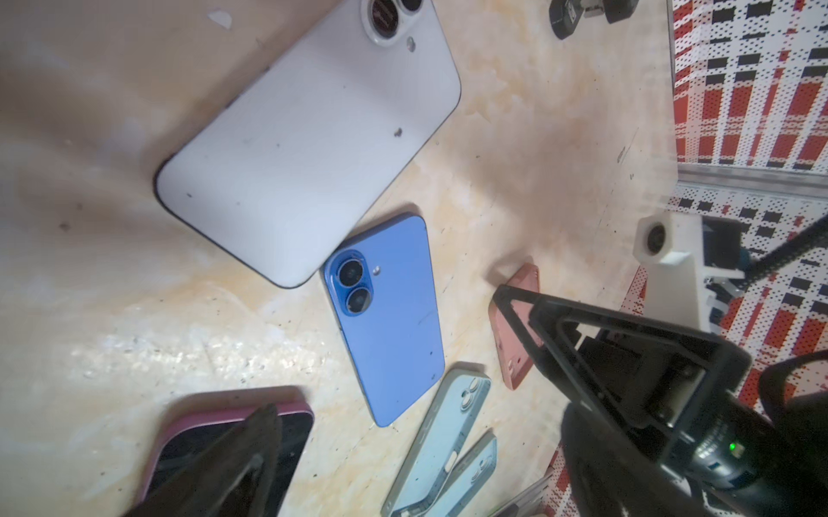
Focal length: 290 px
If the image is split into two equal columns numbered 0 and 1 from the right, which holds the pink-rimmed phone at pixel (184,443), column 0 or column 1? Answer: column 1
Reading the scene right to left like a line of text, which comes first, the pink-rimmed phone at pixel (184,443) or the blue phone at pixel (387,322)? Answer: the blue phone
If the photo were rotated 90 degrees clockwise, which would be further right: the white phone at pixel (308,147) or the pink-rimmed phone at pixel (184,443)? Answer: the white phone
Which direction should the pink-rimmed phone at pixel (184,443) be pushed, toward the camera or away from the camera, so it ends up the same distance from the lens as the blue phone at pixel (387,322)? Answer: away from the camera
